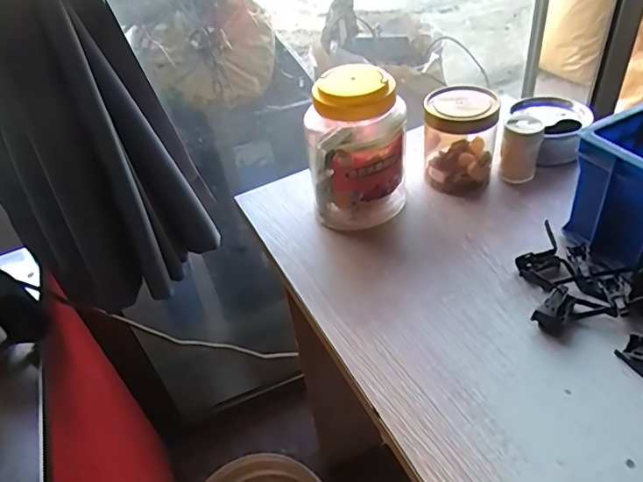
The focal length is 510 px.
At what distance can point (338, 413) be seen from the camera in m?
1.214

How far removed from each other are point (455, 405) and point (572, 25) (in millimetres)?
2271

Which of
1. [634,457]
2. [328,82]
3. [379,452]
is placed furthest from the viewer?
[379,452]

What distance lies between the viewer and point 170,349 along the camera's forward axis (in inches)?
48.77

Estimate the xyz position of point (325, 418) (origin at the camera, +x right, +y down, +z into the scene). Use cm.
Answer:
(1.0, 42.9, 123.3)

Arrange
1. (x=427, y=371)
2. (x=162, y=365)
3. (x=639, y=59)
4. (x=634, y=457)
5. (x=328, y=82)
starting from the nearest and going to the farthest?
(x=634, y=457) → (x=427, y=371) → (x=328, y=82) → (x=162, y=365) → (x=639, y=59)

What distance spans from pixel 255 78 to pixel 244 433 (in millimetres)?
875

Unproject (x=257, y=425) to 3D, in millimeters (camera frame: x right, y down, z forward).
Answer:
(-162, 465, 1285)

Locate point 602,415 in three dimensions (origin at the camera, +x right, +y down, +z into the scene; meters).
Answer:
(0.223, 0.139, 0.405)

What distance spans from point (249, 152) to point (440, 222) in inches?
29.03

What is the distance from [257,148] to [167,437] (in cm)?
72.8

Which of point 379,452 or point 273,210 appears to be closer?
point 273,210

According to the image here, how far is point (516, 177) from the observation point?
0.641 m

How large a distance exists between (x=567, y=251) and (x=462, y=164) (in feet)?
0.553

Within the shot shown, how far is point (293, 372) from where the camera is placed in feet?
4.205

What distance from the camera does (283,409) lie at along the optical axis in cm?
129.9

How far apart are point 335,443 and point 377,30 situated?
1.018m

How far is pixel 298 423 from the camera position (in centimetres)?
126.9

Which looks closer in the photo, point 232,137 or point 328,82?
point 328,82

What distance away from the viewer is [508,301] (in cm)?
50.1

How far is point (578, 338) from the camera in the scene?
46.0 cm

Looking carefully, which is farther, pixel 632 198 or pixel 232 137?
pixel 232 137

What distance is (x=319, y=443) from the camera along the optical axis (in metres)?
1.221
